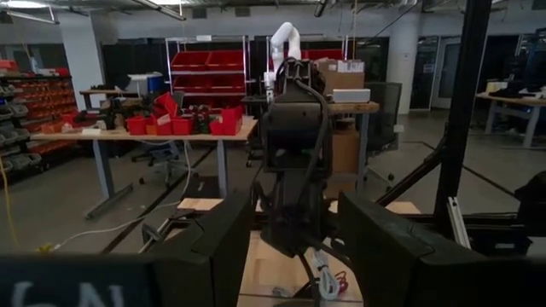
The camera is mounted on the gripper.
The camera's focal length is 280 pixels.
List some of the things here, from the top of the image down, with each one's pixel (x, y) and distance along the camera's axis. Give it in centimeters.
red plastic bin: [184, 60], 447.5 cm
red plastic bin: [229, 60], 442.9 cm
cardboard box: [349, 74], 251.5 cm
red plastic bin: [191, 83], 445.0 cm
red plastic bin: [223, 83], 444.0 cm
white box: [356, 95], 224.7 cm
wooden workbench: [496, 107], 481.6 cm
gray storage bin: [19, 110], 353.9 cm
red plastic bin: [136, 125], 228.5 cm
red plastic bin: [181, 126], 223.0 cm
wooden workbench: [247, 126], 251.7 cm
gray storage bin: [22, 134], 356.1 cm
black mesh office chair: [382, 137], 293.9 cm
gray storage bin: [34, 159], 365.7 cm
gray storage bin: [19, 162], 350.4 cm
wooden workbench: [266, 268], 61.4 cm

